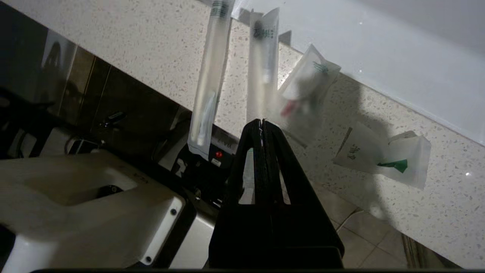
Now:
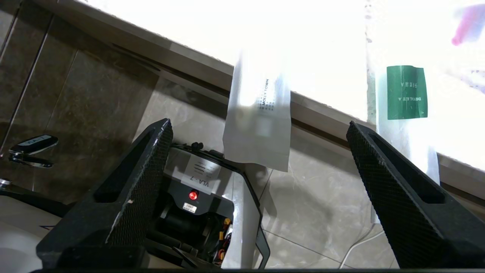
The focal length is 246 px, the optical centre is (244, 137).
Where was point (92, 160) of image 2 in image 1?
[150, 118]
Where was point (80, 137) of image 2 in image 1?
[142, 103]
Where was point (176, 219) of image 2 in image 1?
[207, 169]
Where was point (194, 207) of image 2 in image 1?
[219, 163]
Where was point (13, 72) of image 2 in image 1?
[102, 64]
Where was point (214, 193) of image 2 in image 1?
[235, 154]
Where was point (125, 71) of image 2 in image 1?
hidden
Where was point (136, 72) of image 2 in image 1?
hidden
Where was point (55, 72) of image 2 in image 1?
hidden
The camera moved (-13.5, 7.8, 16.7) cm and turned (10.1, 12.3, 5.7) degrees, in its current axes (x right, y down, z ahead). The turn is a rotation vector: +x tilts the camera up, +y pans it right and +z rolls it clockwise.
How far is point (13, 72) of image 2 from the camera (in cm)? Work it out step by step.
Same point in image 1: (102, 64)
Lens distortion: small
With the camera's turn undone = (102, 64) rotated by (-10.1, -12.3, -5.7) degrees = (21, 120)
Shift in y = 120 - 72 = 48 px
Pixels from centre = 120 - 137 = -17 px
Depth = (focal length × move down - pixels from centre × move ahead) / shift = (246 × 7.8 - (-17) × 16.7) / 48 = (1918.8 - (-283.9)) / 48 = 2202.7 / 48 = 45.9 cm
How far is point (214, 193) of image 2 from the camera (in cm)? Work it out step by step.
Same point in image 1: (235, 154)
Lens distortion: small
With the camera's turn undone = (235, 154) rotated by (-10.1, -12.3, -5.7) degrees = (184, 204)
Shift in x = 184 - 214 = -30 px
Pixels from centre = 184 - 244 = -60 px
Depth = (focal length × move right - pixels from centre × move ahead) / shift = (246 × (-13.5) - (-60) × 16.7) / (-30) = (-3321 - (-1002)) / (-30) = -2319 / (-30) = 77.3 cm
